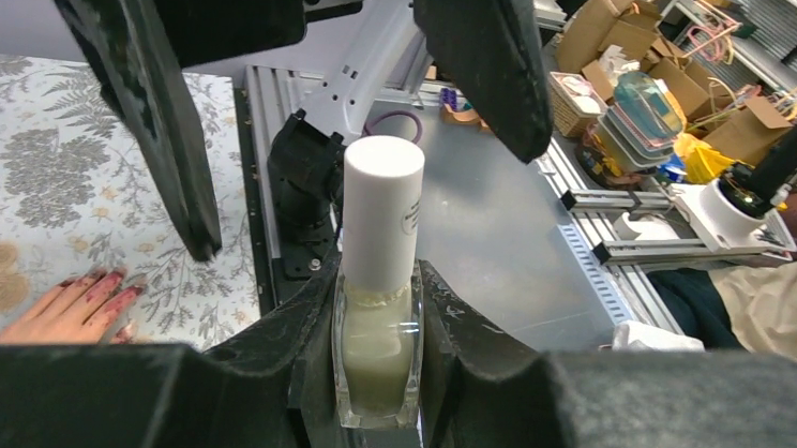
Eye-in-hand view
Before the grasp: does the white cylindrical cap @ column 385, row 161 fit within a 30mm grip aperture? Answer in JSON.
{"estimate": true}
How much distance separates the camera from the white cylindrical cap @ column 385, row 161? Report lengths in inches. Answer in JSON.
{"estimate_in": 3.3}
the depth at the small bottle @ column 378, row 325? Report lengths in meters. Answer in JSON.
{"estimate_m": 0.101}
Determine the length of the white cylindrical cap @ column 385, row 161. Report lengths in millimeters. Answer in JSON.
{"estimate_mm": 34}
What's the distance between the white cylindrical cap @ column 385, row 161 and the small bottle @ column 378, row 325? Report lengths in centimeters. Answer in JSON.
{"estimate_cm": 3.8}
